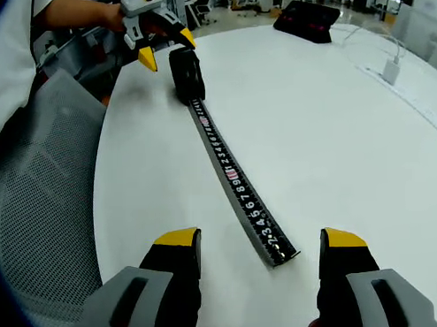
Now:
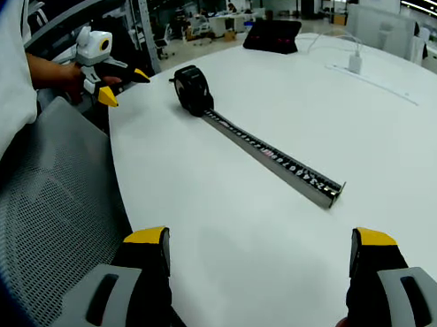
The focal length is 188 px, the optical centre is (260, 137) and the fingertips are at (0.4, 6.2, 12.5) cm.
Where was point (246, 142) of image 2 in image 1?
[214, 153]
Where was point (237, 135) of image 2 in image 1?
[210, 141]
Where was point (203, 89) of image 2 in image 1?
[194, 74]
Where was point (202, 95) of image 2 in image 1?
[192, 80]
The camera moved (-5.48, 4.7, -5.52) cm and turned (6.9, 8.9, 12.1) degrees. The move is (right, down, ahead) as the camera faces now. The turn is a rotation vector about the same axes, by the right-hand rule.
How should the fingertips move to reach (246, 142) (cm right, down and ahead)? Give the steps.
Same point in image 1: (214, 153)
Lens distortion: small
Without the rotation = (214, 153) rotated by (-6.9, -8.9, -12.1) degrees = (188, 191)
Parallax in x = 188 - 246 = -58 px
Pixels from centre = 188 - 260 = -72 px
Depth = (focal length * move right - pixels from centre * move ahead) / parallax = (188 * (-5.48) - (-72) * (-5.52)) / (-58) = (-1030.24 - 397.44) / (-58) = -1427.68 / (-58) = 24.6 cm
Right of the camera = (x - centre x) * depth / focal length = (246 - 260) * 24.6 / 188 = -1.8 cm
Down from the camera = (y - centre y) * depth / focal length = (142 - 137) * 24.6 / 188 = 0.7 cm
Offset = (right, down, depth) - fingertips = (-1.8, 0.7, 24.6) - (0.4, 6.2, 12.5) = (-2.2, -5.5, 12.1) cm
Would the fingertips close on that exact spot? no
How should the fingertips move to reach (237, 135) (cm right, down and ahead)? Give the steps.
Same point in image 1: (210, 141)
Lens distortion: small
Without the rotation = (210, 141) rotated by (-6.9, -8.9, -12.1) degrees = (181, 179)
Parallax in x = 181 - 237 = -56 px
Pixels from centre = 181 - 260 = -79 px
Depth = (focal length * move right - pixels from centre * move ahead) / parallax = (188 * (-5.48) - (-79) * (-5.52)) / (-56) = (-1030.24 - 436.08) / (-56) = -1466.32 / (-56) = 26.2 cm
Right of the camera = (x - centre x) * depth / focal length = (237 - 260) * 26.2 / 188 = -3.2 cm
Down from the camera = (y - centre y) * depth / focal length = (135 - 137) * 26.2 / 188 = -0.3 cm
Offset = (right, down, depth) - fingertips = (-3.2, -0.3, 26.2) - (0.4, 6.2, 12.5) = (-3.6, -6.5, 13.7) cm
Would the fingertips close on that exact spot? no
